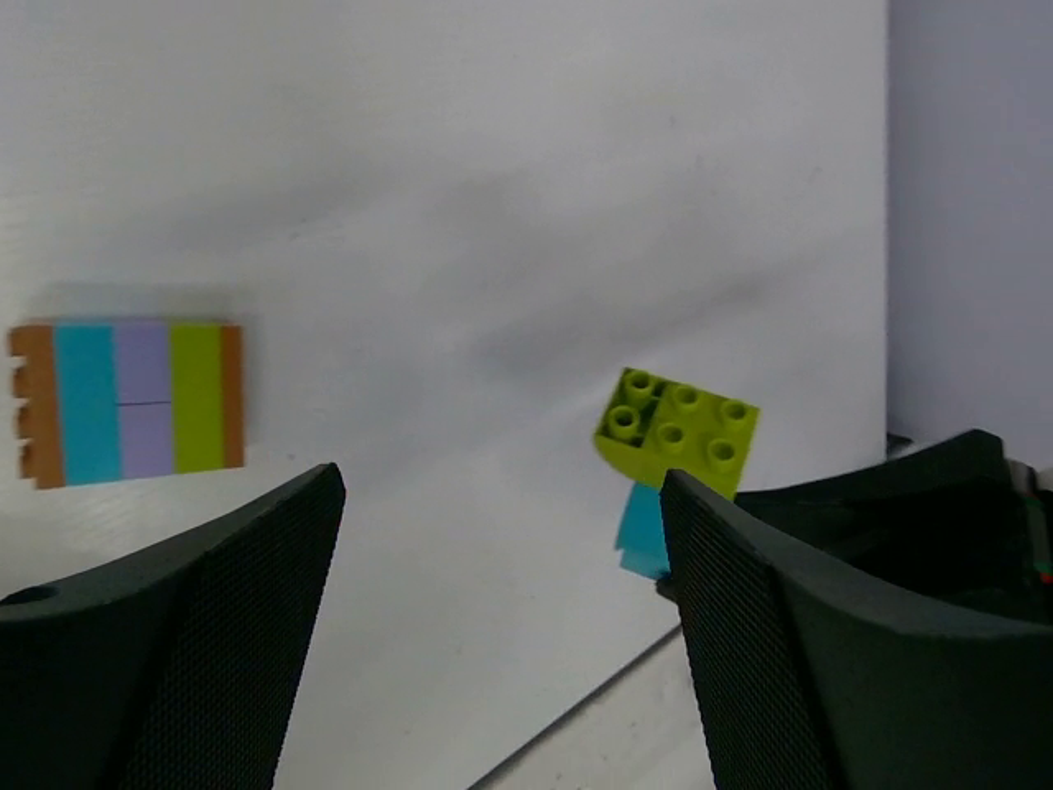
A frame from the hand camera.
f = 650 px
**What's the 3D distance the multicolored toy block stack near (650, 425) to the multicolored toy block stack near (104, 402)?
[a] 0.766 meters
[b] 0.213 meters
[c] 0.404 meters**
b

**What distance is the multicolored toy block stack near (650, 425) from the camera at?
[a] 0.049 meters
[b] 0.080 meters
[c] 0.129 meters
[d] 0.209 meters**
d

